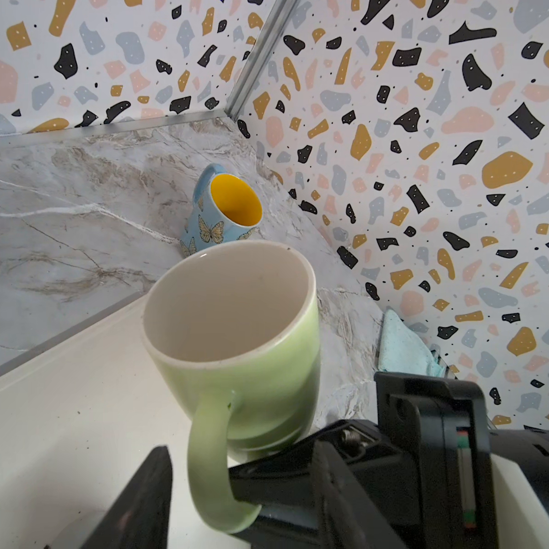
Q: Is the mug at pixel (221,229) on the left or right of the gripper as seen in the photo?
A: left
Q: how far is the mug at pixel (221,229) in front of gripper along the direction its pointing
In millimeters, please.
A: 329 mm
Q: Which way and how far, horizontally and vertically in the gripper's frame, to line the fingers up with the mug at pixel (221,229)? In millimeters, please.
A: left by 31 mm, down by 34 mm
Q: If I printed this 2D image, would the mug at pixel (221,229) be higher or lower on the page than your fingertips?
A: higher
